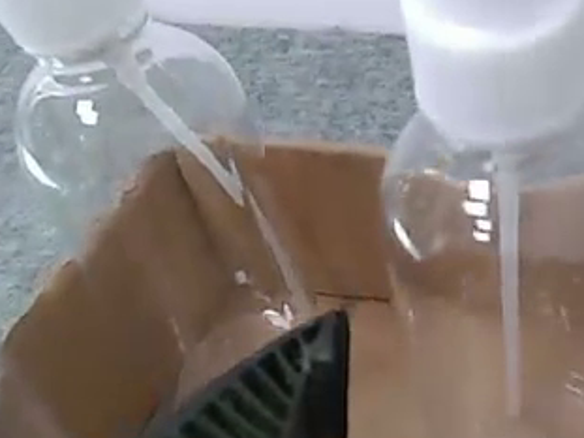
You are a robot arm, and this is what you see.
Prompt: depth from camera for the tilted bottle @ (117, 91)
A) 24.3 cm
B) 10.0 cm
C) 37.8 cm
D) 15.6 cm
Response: D

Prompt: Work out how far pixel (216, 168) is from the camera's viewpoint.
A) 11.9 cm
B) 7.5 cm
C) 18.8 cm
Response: C

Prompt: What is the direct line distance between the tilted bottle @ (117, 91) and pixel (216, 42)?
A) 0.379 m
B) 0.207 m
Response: B

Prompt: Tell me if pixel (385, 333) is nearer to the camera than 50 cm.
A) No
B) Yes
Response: B

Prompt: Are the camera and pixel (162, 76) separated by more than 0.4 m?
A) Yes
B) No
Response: B

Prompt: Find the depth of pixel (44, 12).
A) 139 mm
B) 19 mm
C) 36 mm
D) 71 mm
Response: A

